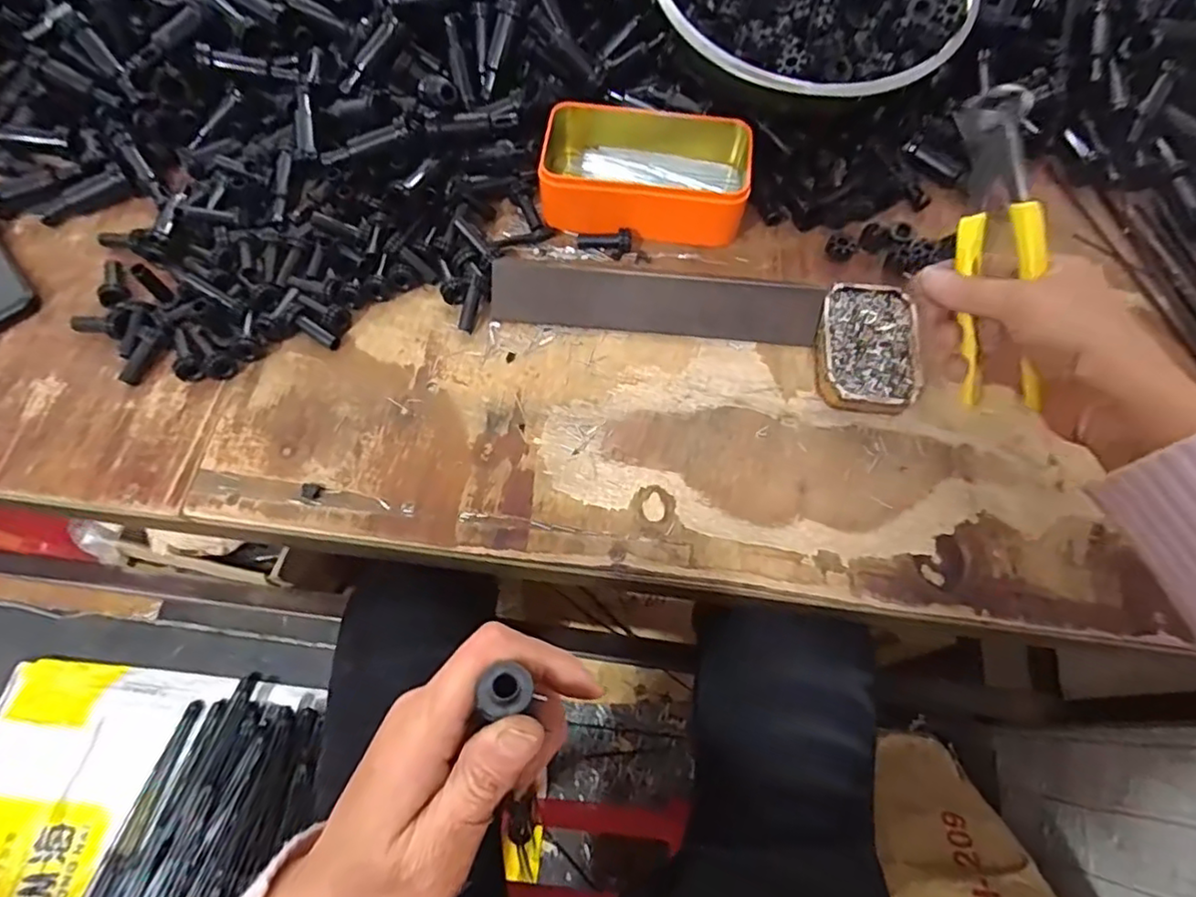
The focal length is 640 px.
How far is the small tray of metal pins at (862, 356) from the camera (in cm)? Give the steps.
Opposite edges: (868, 284), (868, 412)
Actual size parallel to the image plane ≈ 8.4 cm
Apparent size = 412 - 284 = 128 px
Depth = focal length · actual size / apparent size = 640 · 8.4 / 128 = 42.0 cm
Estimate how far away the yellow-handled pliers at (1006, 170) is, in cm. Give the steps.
Opposite edges: (1024, 86), (1024, 404)
Actual size parallel to the image plane ≈ 17.2 cm
Apparent size = 404 - 86 = 318 px
Depth = focal length · actual size / apparent size = 640 · 17.2 / 318 = 34.6 cm
